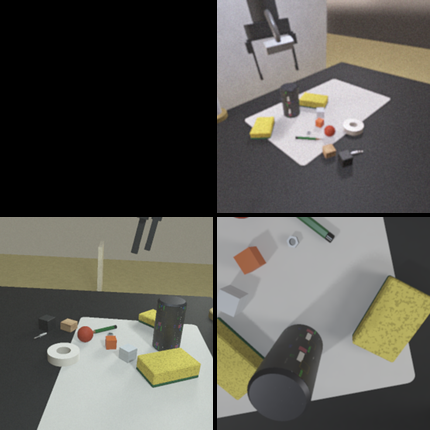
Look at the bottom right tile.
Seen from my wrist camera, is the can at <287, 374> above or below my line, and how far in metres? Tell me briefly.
Just 0.084 m down.
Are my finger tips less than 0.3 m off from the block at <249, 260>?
Yep
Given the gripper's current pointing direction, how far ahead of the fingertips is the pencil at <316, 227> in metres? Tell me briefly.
Estimated 0.209 m.
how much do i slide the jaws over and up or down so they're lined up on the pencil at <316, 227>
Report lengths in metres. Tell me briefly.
Adjust 0.013 m to the left and 0.026 m up.
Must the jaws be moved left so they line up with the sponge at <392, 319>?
Nope
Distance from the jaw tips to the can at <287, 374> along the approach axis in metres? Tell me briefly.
Something like 0.080 m.
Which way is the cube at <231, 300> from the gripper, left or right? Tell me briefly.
Pretty sure it's left.
